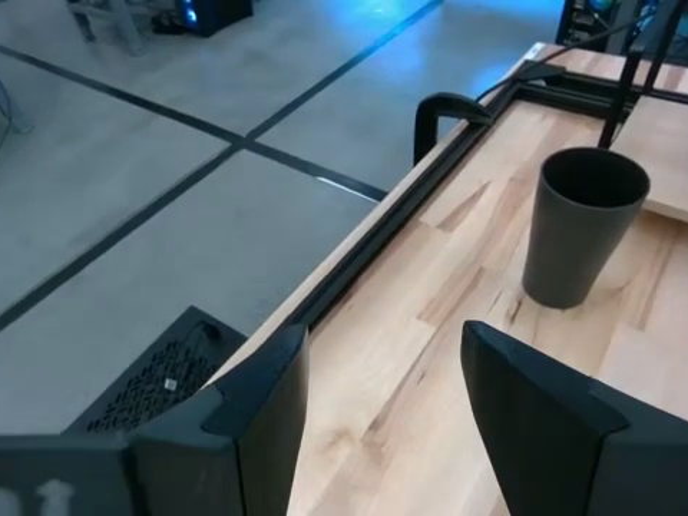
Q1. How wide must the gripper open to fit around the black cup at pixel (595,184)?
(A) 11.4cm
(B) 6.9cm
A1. B

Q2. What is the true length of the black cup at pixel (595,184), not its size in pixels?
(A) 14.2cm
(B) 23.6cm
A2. A

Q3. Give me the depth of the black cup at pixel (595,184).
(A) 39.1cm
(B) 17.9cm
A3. A

